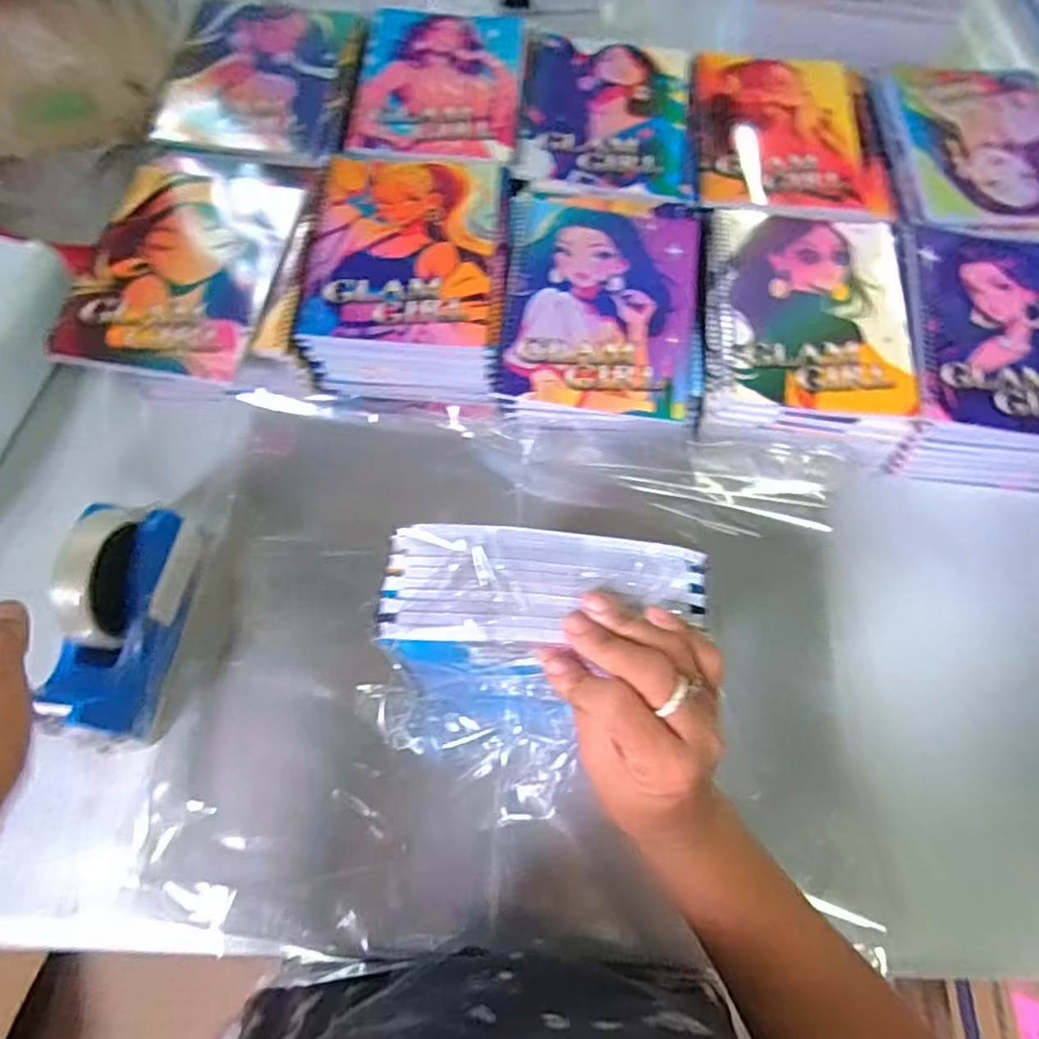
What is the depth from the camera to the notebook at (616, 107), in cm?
60.3
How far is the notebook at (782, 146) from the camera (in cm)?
59.7
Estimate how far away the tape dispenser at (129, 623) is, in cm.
44.1
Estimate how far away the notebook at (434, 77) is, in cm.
61.3
